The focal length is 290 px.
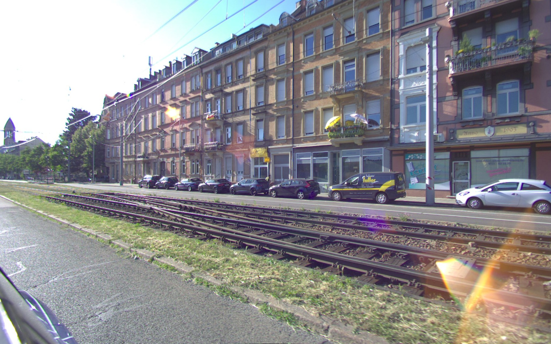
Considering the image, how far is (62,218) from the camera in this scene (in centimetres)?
911

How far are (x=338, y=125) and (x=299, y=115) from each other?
512cm

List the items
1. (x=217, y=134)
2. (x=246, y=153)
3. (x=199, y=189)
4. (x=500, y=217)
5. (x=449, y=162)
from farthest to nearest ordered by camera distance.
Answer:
(x=217, y=134), (x=246, y=153), (x=199, y=189), (x=449, y=162), (x=500, y=217)

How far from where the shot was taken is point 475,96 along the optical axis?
18.0 meters

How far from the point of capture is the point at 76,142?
69.4m

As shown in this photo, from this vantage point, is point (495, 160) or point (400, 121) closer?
point (495, 160)

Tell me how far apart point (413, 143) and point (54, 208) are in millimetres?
21057

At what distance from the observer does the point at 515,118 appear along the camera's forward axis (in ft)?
54.0

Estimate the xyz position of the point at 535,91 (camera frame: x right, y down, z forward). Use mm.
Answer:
(14710, -4337, 15973)

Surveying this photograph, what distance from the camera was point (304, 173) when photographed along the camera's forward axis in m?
28.7

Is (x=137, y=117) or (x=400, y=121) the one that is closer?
(x=400, y=121)

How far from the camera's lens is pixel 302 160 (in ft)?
87.1

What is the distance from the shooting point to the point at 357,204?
16.0m

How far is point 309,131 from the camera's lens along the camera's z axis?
2624cm

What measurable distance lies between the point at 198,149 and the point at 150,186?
775cm

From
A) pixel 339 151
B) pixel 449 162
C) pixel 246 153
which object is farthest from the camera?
pixel 246 153

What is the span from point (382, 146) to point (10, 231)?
69.0ft

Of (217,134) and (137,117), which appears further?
(137,117)

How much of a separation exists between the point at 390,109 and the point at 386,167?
4203 mm

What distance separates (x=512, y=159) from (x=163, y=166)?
41586 mm

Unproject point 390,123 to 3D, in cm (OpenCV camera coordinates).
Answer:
(879, -339, 2113)

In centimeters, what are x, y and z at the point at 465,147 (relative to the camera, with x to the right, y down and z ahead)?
(1223, -144, 1807)

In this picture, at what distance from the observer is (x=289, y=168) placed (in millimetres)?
27327
